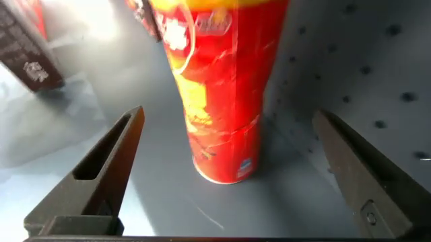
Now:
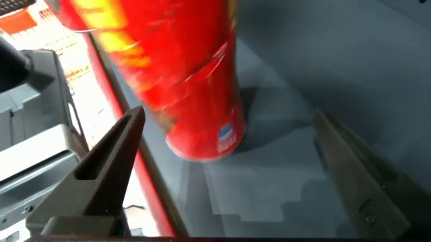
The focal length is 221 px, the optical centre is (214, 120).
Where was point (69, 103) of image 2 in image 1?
out of view
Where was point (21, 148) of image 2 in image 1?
out of view
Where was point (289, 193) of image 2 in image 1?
out of view
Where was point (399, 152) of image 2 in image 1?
out of view
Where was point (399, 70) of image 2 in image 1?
[270, 209]
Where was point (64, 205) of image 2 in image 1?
on the gripper
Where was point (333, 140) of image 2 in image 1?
on the gripper
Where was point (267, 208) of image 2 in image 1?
out of view
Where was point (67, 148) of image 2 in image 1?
out of view
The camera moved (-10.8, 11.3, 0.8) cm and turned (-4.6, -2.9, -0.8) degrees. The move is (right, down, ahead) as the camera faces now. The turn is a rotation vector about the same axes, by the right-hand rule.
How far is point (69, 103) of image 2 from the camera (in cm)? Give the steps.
Match in image 1: out of view, so can't triangulate
Depth ≈ 36.1 cm
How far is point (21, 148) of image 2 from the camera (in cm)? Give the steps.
Match in image 1: out of view, so can't triangulate
Depth ≈ 29.6 cm
